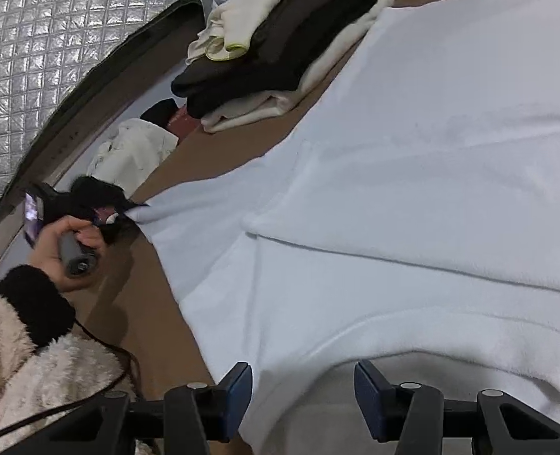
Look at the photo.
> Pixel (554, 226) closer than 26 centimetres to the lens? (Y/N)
Y
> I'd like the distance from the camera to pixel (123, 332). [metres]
The depth is 0.362 metres.
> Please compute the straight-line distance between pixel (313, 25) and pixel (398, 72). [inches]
They're about 7.8 inches apart.
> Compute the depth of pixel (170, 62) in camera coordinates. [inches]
Estimated at 44.0 inches.
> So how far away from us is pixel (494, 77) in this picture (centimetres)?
Pixel (494, 77) sits about 26.1 centimetres away.
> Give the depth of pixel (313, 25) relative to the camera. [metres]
Estimated at 0.505 metres.
